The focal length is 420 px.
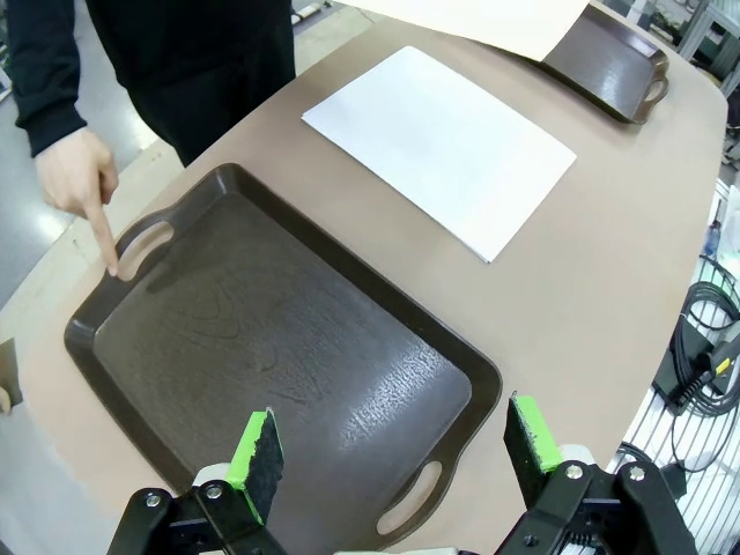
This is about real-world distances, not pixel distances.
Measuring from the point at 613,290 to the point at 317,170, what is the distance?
1.232 ft

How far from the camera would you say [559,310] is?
42.2 centimetres

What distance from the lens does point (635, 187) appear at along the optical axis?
0.49m

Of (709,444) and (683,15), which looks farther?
(683,15)

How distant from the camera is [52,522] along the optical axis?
1.01 m

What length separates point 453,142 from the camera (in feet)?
1.62

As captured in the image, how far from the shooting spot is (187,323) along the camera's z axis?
0.40 m

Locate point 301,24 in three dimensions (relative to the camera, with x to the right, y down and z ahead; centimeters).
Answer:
(-35.4, -133.1, 186.6)

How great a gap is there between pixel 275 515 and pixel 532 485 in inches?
12.37

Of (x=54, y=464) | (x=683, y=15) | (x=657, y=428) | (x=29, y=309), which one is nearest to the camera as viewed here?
(x=657, y=428)

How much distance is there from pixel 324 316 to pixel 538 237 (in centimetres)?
25.6

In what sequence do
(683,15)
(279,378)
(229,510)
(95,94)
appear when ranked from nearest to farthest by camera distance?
(229,510) → (279,378) → (95,94) → (683,15)

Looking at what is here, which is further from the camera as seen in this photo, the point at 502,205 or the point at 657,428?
the point at 657,428

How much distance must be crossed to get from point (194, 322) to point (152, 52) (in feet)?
1.39

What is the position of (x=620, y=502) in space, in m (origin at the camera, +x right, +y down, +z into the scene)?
(0.062, 0.055, 0.080)

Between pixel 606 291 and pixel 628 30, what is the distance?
0.57 m

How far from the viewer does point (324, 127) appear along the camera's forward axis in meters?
0.50

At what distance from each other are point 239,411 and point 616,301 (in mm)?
425

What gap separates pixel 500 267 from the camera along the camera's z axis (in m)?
0.44

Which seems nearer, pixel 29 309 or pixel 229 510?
pixel 229 510

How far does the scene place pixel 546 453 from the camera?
3.97 inches

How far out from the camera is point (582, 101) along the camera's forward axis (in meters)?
0.54

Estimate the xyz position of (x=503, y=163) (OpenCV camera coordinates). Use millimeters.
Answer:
(166, -147, 486)
